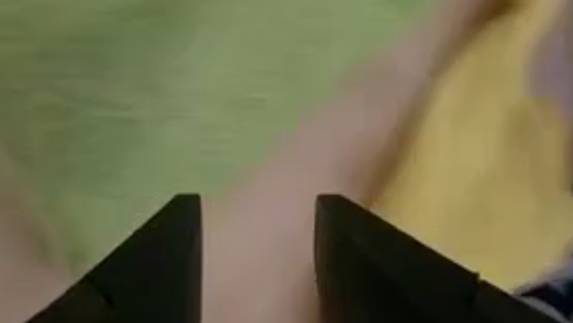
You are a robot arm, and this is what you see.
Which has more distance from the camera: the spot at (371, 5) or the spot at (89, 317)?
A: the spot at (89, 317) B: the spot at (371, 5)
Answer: B
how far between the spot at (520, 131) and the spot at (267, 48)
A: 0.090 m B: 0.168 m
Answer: B
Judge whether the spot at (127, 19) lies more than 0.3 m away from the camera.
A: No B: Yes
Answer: A
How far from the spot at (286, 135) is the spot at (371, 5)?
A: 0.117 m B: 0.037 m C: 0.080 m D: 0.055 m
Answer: D
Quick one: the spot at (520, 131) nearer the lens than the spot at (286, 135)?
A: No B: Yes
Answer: A
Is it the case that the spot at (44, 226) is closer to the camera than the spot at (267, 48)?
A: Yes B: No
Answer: A
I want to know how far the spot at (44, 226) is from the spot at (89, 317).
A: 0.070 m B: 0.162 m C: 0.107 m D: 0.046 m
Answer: C
